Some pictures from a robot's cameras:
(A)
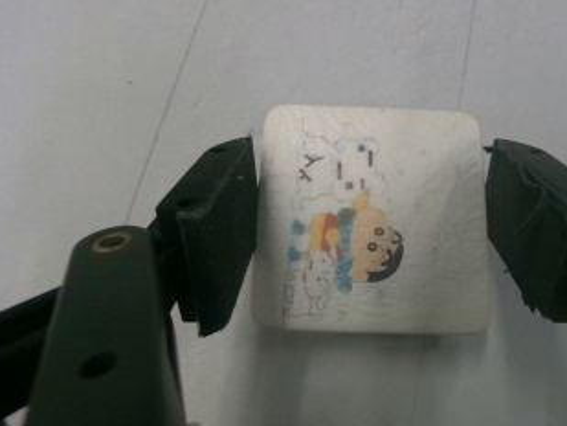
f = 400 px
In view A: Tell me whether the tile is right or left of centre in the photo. left
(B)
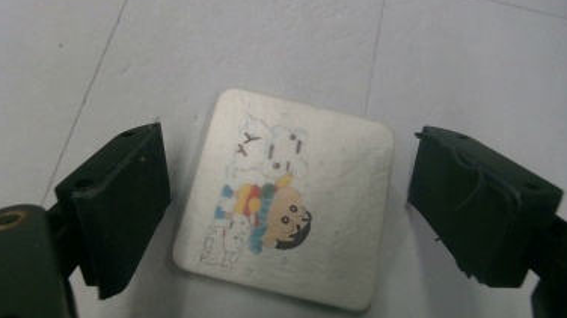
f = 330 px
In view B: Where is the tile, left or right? right
